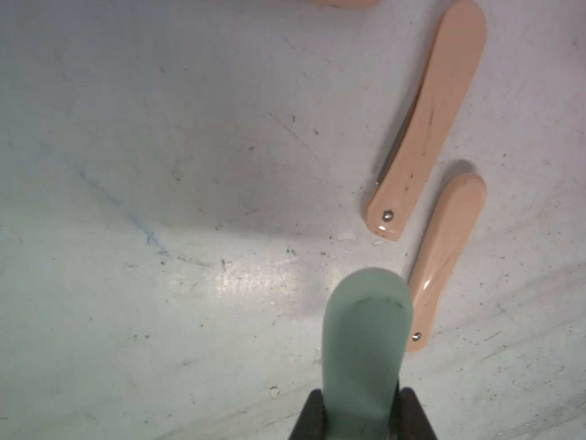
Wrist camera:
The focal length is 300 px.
(1) Report the depth value at the spot at pixel (324, 155). (in centimetres)
Solution: 13.3 centimeters
(2) Report the depth value at the spot at pixel (245, 375). (in centimetres)
Solution: 16.5 centimeters
(3) Report the depth value at the spot at pixel (437, 17). (in centimetres)
Solution: 11.9 centimeters
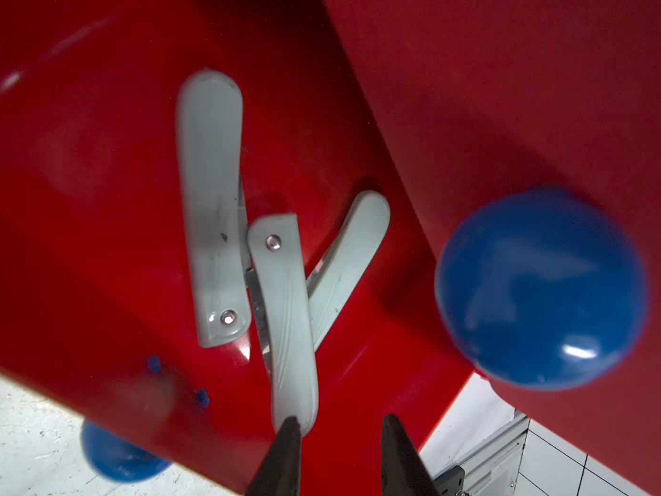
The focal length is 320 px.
(4) Report the depth value at the blue knob @ (541, 288). (in centimetres)
Solution: 4.5 centimeters
(5) Report the depth value at the spot at pixel (261, 229). (in centimetres)
Solution: 12.8 centimeters
(6) Report the depth value at the spot at pixel (511, 458). (in centimetres)
Solution: 54.2 centimeters
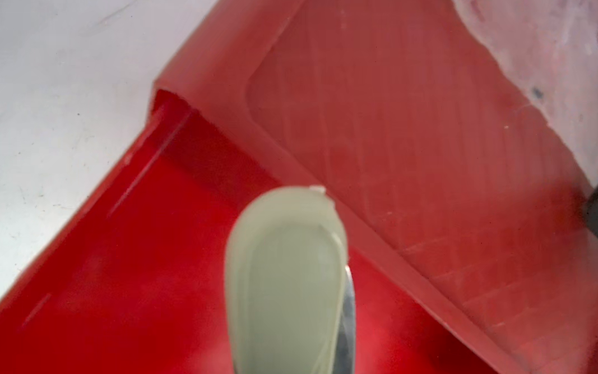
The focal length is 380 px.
(7) Report the depth value at the spot at pixel (559, 273). (in centimetres)
Solution: 13.2 centimeters
(8) Report the depth value at the spot at pixel (390, 271). (in centimetres)
Solution: 9.5 centimeters
(9) Report the depth value at the spot at pixel (505, 152). (in centimetres)
Solution: 12.0 centimeters
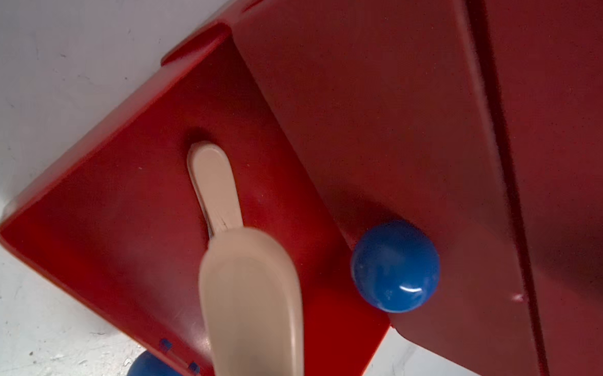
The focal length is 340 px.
(10) Report the depth value at the peach held knife @ (252, 318). (in centimetres)
Solution: 7.7 centimeters
(11) Report the depth value at the spot at pixel (335, 82). (in centimetres)
Solution: 10.7 centimeters
(12) Report the depth value at the pulled-out bottom drawer @ (108, 231). (in centimetres)
Solution: 15.8 centimeters
